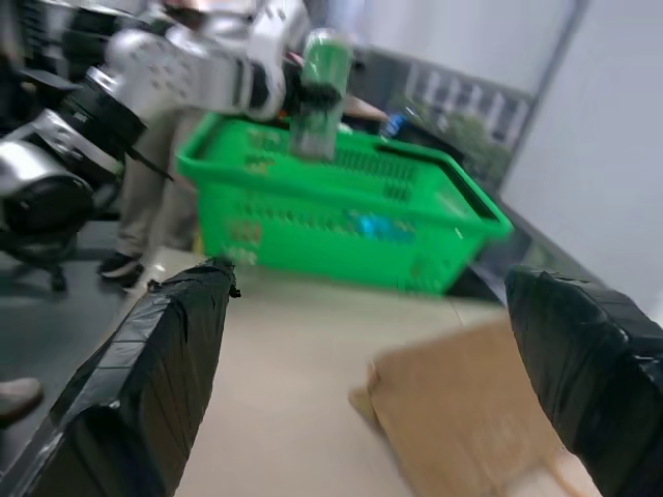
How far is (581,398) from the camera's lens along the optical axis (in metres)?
0.071

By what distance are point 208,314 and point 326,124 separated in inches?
16.54

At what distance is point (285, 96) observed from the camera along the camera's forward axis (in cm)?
42.9

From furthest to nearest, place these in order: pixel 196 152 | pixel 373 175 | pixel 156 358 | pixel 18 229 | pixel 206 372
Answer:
pixel 373 175, pixel 196 152, pixel 18 229, pixel 206 372, pixel 156 358

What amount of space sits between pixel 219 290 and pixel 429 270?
46.6 cm

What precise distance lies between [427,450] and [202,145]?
41.5cm

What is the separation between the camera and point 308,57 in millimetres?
427

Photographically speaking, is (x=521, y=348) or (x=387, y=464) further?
(x=387, y=464)

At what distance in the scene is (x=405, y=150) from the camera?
27.62 inches

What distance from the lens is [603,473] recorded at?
6.7 cm

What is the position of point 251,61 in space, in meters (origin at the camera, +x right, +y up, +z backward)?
(-0.071, 0.177, -0.384)

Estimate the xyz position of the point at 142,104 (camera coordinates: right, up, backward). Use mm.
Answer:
(-151, 119, -334)

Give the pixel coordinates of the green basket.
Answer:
[342, 224]

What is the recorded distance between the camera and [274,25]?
0.405m

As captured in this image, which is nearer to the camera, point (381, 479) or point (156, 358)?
point (156, 358)

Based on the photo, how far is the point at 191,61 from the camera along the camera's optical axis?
1.110 ft

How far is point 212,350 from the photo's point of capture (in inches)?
3.36

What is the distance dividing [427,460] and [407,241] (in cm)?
25.9
